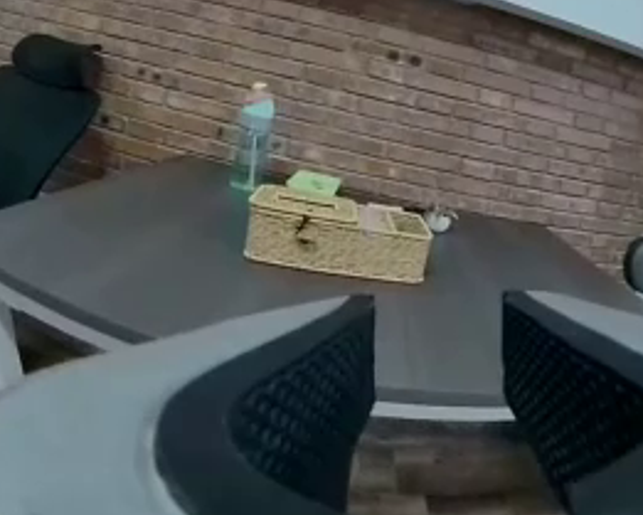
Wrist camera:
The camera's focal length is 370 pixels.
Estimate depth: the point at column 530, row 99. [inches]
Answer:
39.0
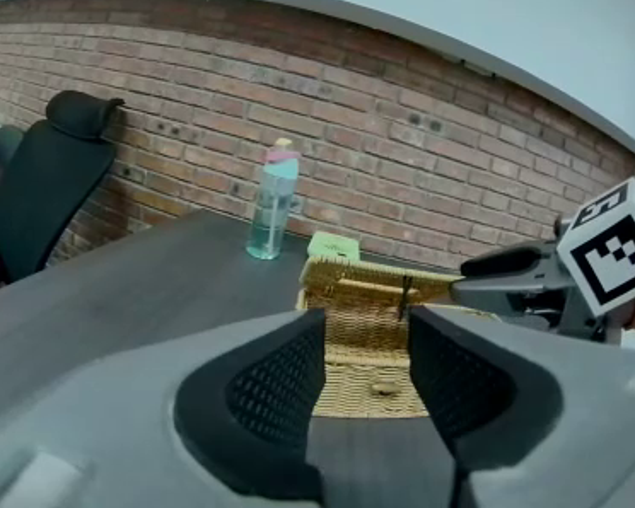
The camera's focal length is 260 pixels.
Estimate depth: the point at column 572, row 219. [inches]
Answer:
6.1
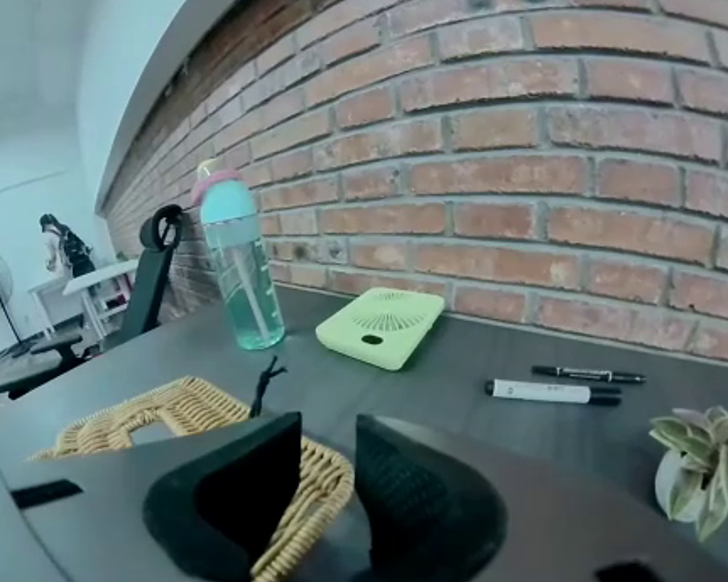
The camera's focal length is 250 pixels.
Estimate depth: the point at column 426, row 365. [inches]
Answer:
12.0
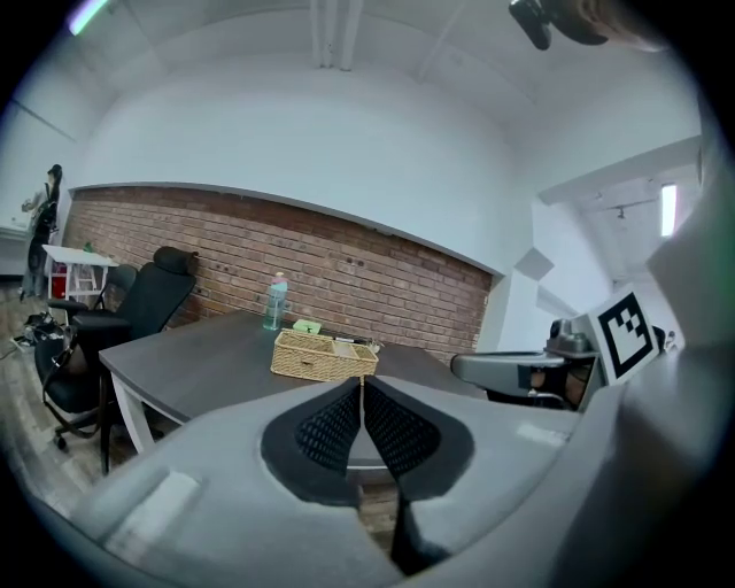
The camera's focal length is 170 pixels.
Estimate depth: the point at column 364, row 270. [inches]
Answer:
41.9
